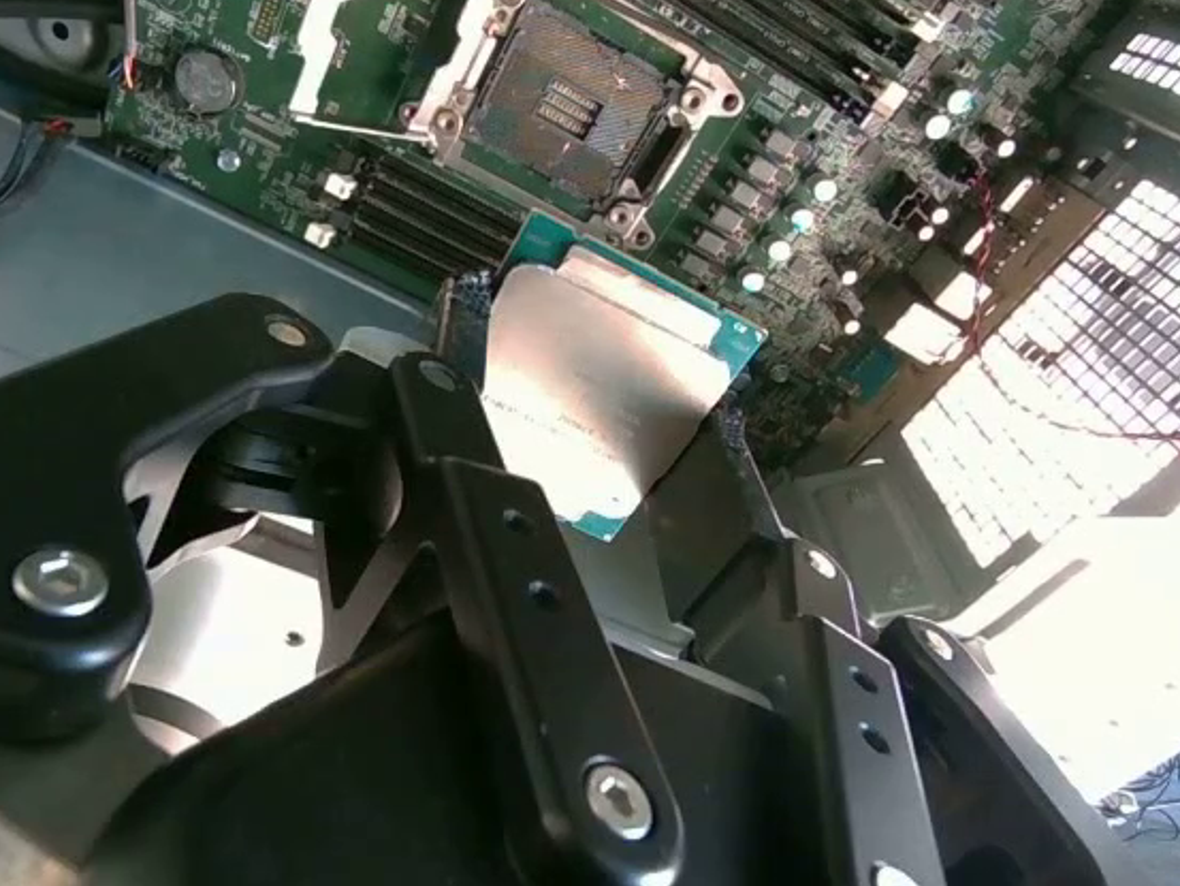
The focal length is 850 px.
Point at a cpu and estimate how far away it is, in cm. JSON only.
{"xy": [604, 387], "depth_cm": 15.2}
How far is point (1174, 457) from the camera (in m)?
0.216
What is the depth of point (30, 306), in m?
0.227
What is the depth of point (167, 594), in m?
0.400
